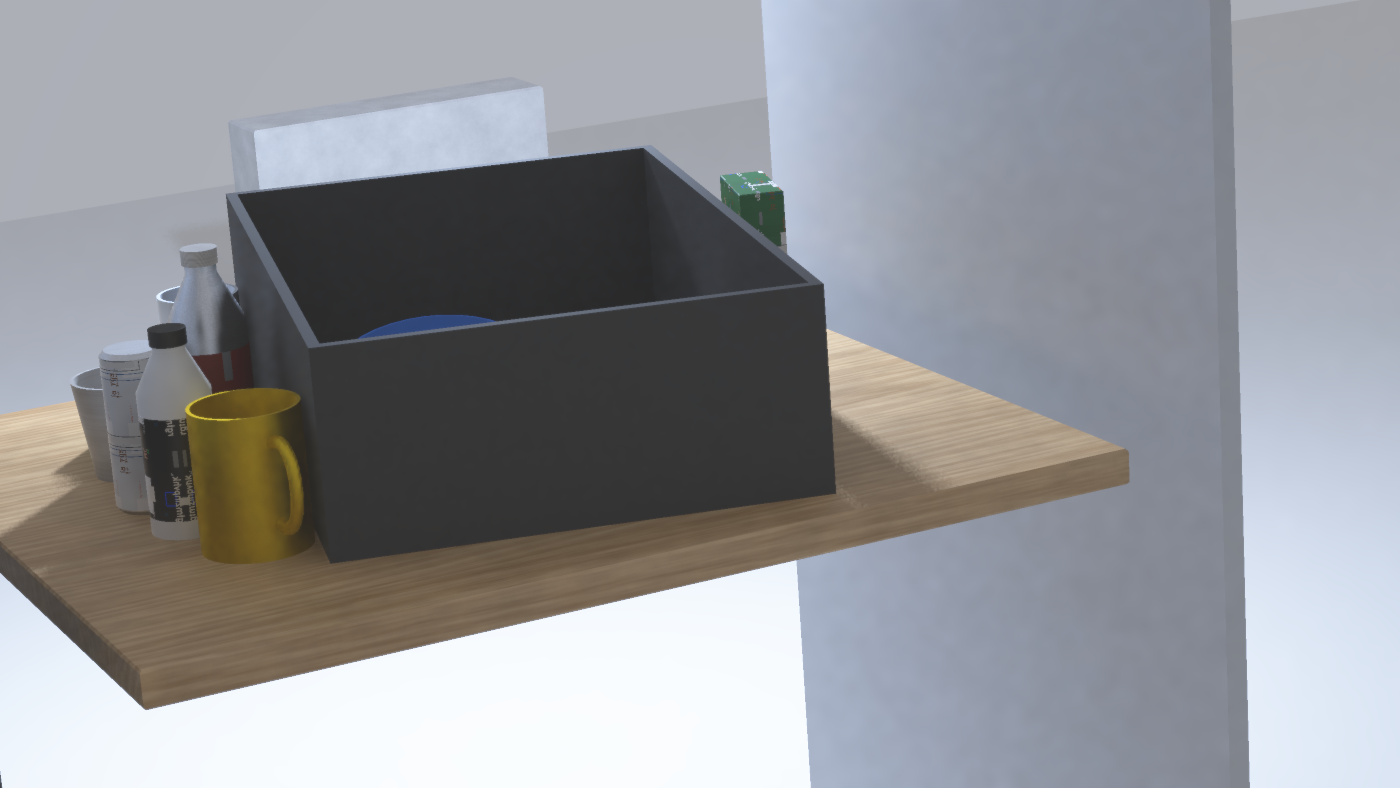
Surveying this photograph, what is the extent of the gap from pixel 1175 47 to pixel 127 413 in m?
0.89

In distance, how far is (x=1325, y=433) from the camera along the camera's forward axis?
201.00 inches

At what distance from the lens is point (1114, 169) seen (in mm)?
2786

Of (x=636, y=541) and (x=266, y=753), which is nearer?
(x=636, y=541)

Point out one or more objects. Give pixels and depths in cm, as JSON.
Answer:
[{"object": "bottle", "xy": [169, 431], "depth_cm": 260.1}]

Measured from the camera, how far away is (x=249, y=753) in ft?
13.53

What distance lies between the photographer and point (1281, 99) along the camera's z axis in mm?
7597

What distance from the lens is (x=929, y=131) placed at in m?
3.05

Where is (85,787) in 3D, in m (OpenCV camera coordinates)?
(-0.744, 0.476, 4.052)

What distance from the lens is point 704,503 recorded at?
260.3cm

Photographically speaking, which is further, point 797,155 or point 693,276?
point 797,155

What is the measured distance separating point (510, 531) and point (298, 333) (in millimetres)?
222

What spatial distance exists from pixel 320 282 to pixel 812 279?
0.66 meters

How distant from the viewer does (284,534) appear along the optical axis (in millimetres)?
2559

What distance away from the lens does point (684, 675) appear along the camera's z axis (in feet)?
14.05

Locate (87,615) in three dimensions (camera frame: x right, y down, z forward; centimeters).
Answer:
(-45.1, 16.3, 246.5)

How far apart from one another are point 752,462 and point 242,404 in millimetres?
400

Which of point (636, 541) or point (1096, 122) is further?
point (1096, 122)
